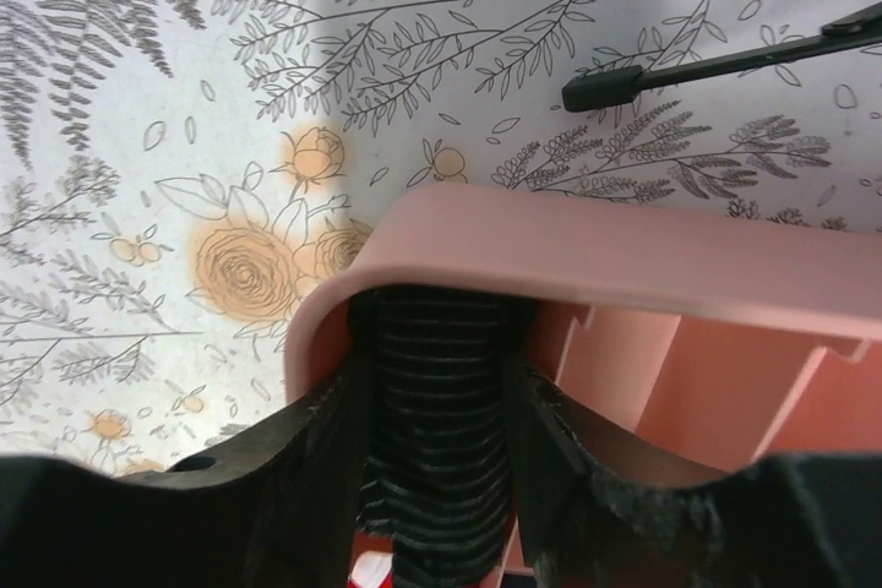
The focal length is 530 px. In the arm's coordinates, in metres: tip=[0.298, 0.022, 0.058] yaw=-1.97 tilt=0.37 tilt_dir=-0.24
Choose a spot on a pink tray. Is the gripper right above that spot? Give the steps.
Pink tray: at (713, 376)
Where the gripper would land: (435, 365)
Error right in the picture ≈ 0.088 m
Error up in the picture ≈ -0.016 m
Picture right, in the arm's axes = (cos(yaw), sin(yaw)) = (cos(-1.97), sin(-1.97)) = (-0.389, -0.921)
Picture up, in the arm's axes = (-sin(yaw), cos(yaw)) = (0.921, -0.389)
Move = error right × picture right + error up × picture up = 0.088 × (-0.389, -0.921) + (-0.016) × (0.921, -0.389) = (-0.049, -0.075) m
New position = tip + move = (0.298, 0.022) + (-0.049, -0.075) = (0.249, -0.053) m
Distance to move = √((-0.049)² + (-0.075)²) = 0.090 m
Lined up (within 0.02 m)? 0.090 ≥ 0.02, so no
